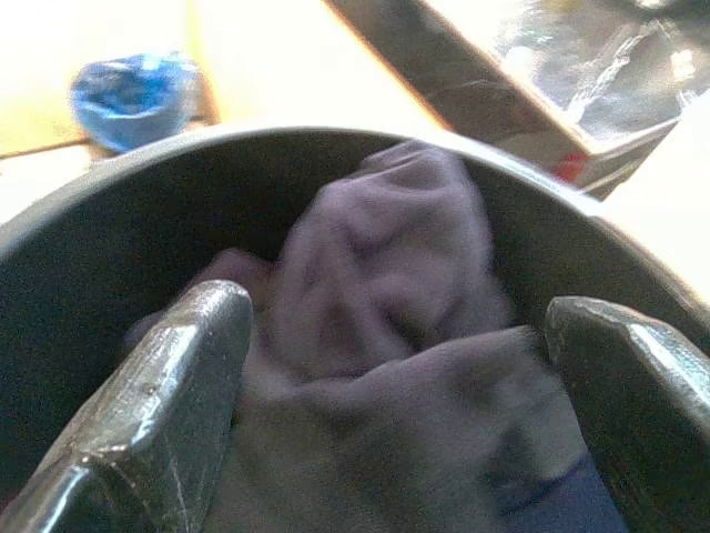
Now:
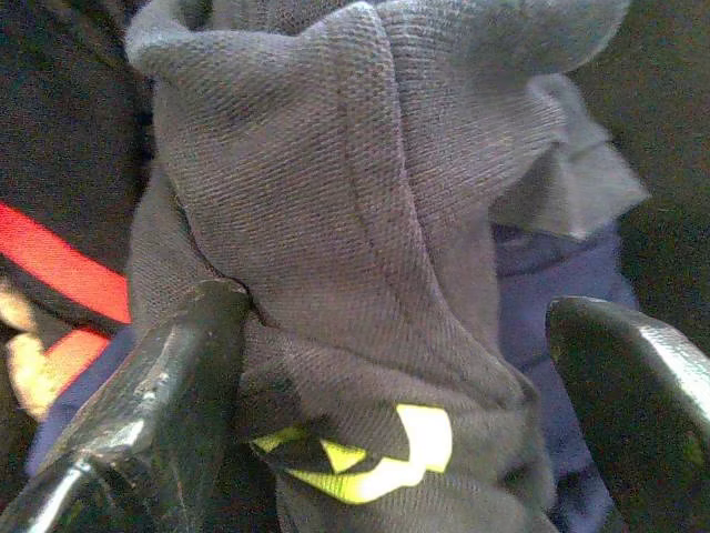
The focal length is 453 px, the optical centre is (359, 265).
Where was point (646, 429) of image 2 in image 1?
on the gripper
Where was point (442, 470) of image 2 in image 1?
out of view
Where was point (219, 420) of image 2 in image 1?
on the gripper
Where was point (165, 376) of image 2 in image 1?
on the gripper
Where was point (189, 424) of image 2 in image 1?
on the gripper
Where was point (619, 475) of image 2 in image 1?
on the gripper
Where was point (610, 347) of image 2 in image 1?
on the gripper
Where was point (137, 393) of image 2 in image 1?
on the gripper
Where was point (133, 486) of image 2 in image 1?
on the gripper
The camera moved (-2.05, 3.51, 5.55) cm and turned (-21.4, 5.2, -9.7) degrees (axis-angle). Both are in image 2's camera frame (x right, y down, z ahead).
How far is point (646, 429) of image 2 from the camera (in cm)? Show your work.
Match in image 1: it moves with the camera, so can't triangulate
Depth by eye ≈ 7.0 cm
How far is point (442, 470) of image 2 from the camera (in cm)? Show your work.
Match in image 1: out of view, so can't triangulate
Depth by eye ≈ 8.7 cm
